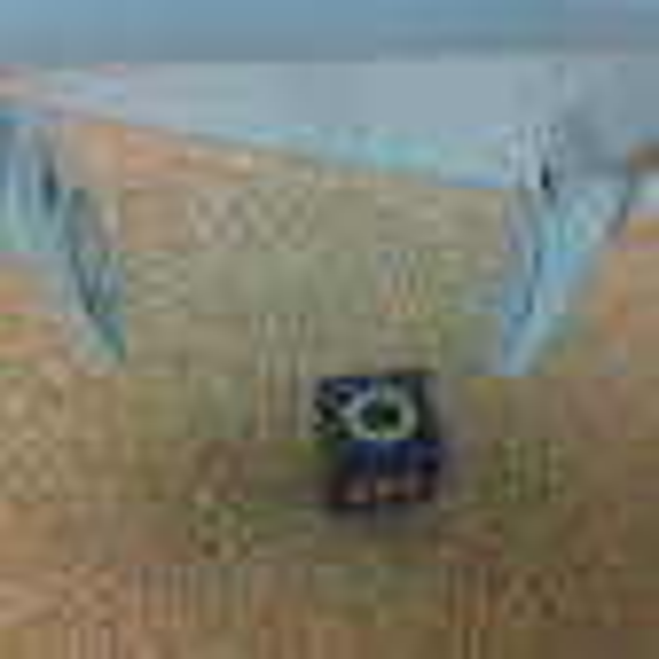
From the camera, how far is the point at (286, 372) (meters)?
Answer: It's roughly 0.305 meters from the lens.
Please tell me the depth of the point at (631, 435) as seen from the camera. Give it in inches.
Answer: Roughly 11.8 inches.
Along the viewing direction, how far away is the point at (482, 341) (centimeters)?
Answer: Depth: 31.8 centimeters.
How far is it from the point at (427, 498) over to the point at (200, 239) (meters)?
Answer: About 0.141 meters apart.
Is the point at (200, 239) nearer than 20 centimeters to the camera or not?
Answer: No
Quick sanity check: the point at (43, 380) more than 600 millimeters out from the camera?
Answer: No
